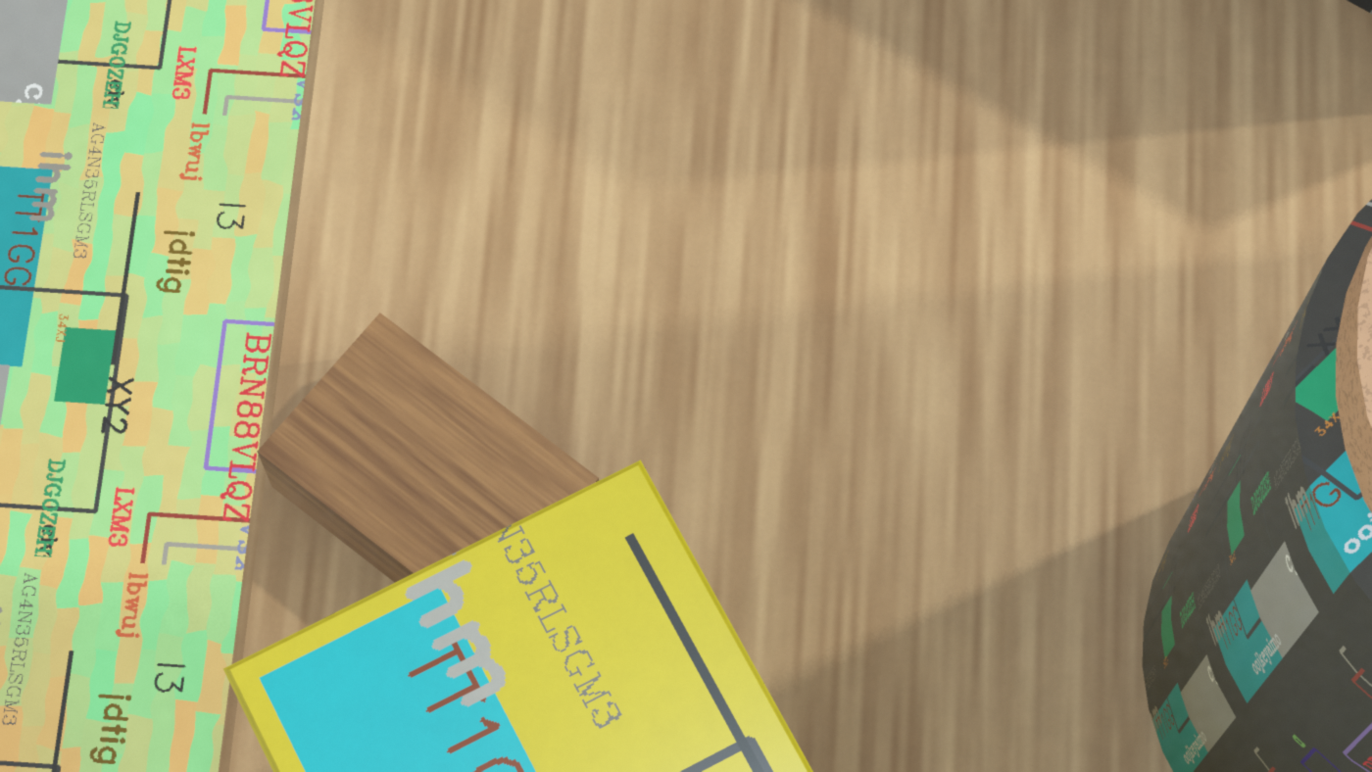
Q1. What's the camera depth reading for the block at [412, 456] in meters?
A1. 0.440

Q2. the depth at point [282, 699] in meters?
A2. 0.371

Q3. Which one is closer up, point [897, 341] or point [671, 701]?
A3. point [671, 701]

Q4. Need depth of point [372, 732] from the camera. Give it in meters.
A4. 0.370

